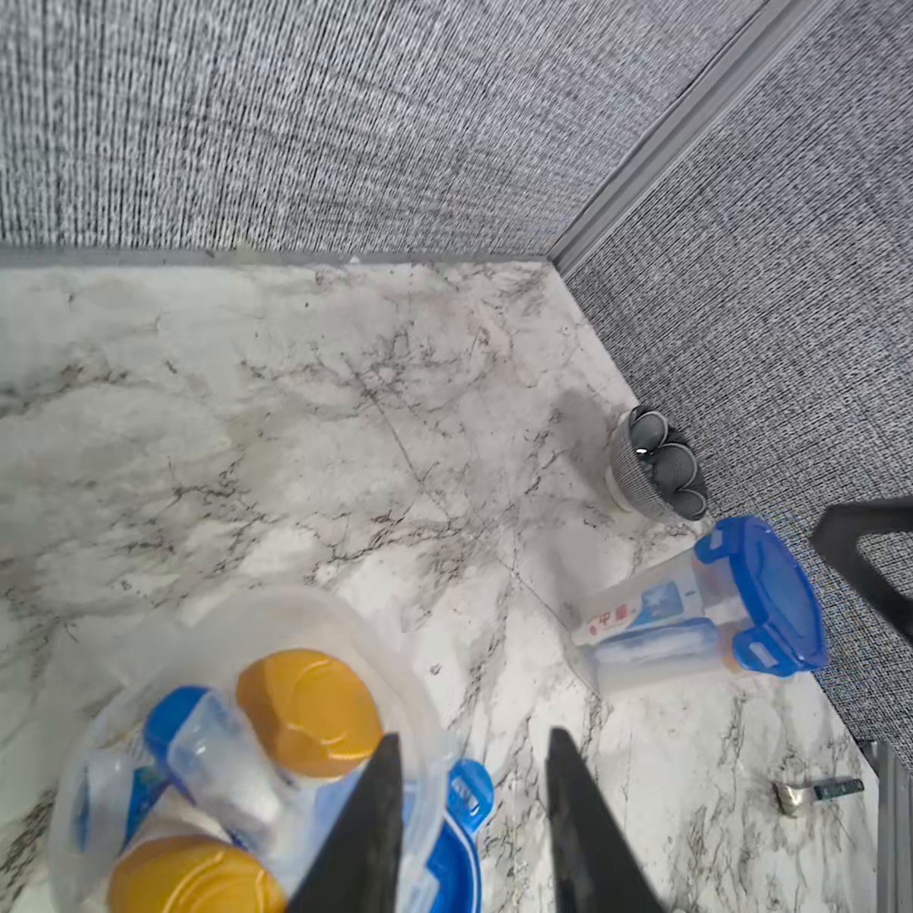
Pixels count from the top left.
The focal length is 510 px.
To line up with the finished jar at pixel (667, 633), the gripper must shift right.
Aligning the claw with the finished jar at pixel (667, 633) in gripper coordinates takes 12.4 cm to the right and 14.0 cm down.
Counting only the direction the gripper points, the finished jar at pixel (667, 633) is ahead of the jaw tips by 17.4 cm.
